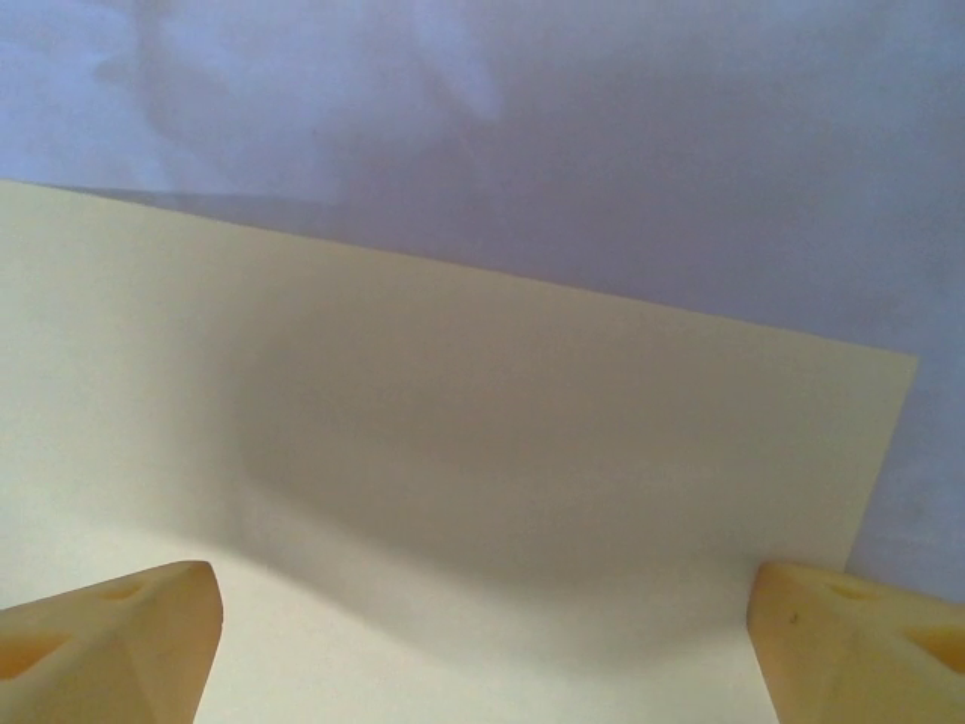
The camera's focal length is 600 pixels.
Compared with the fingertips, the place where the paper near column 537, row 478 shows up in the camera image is higher.
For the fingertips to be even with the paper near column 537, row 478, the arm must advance 0.9cm.
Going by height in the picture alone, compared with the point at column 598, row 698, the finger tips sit higher.
